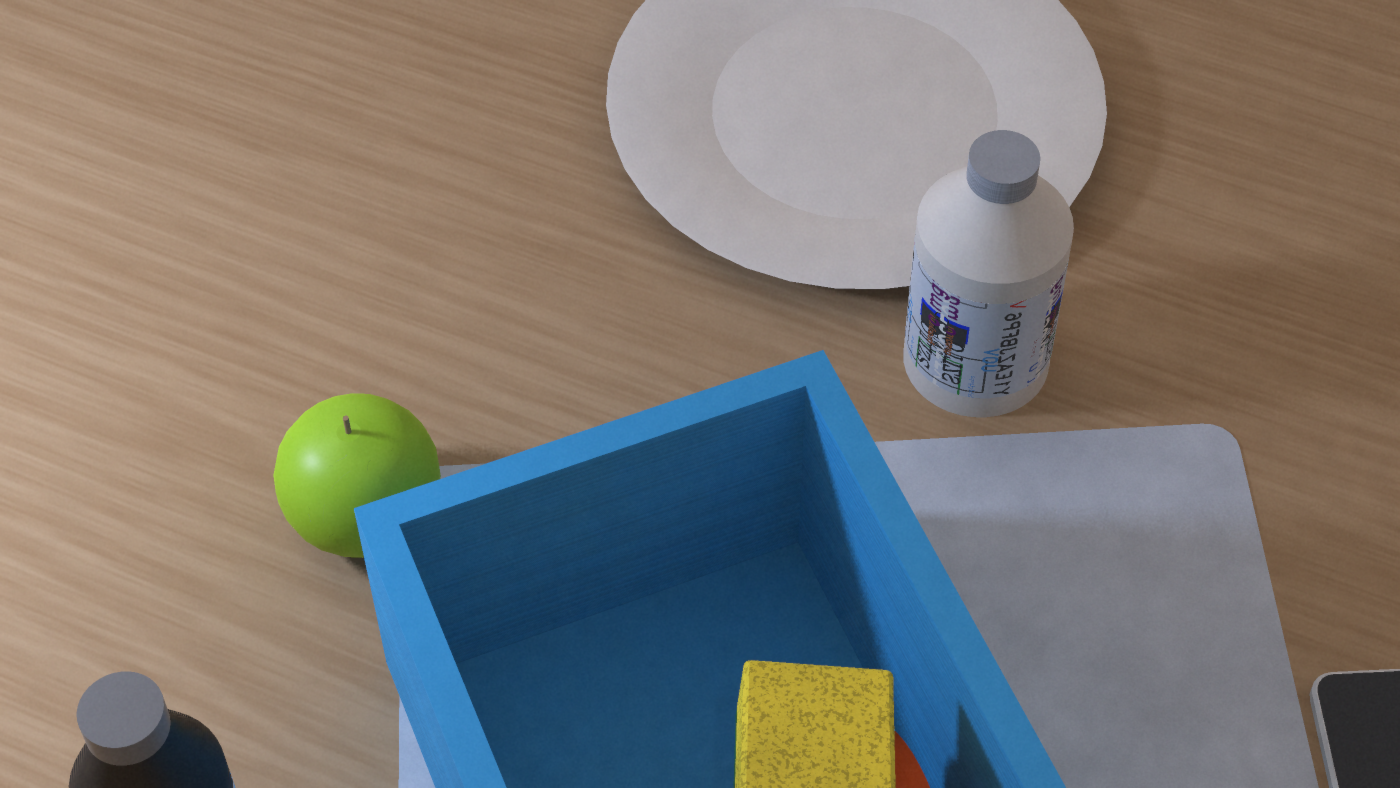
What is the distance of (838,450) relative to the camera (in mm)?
993

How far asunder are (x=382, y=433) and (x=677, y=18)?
1.061 feet

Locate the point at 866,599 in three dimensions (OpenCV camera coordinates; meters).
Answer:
(0.068, 0.084, 1.024)

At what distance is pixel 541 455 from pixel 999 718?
20.9 cm

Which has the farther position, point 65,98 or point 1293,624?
point 65,98

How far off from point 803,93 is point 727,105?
0.039 meters

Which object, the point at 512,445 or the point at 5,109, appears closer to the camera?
the point at 512,445

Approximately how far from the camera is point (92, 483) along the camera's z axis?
3.697 feet

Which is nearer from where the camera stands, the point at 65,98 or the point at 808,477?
the point at 808,477

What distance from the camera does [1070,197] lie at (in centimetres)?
120.2

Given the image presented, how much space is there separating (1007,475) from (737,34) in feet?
0.965

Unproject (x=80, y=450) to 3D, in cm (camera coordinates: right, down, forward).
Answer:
(-28.1, 2.6, 113.8)

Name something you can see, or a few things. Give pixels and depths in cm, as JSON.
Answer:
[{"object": "bottle", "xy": [987, 280], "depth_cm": 106.7}]

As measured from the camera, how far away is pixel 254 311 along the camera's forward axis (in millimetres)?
1184

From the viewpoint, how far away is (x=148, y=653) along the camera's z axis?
3.528 ft

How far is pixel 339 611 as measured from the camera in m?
1.087

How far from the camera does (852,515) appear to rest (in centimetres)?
100.4

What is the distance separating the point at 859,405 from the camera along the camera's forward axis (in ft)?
3.774
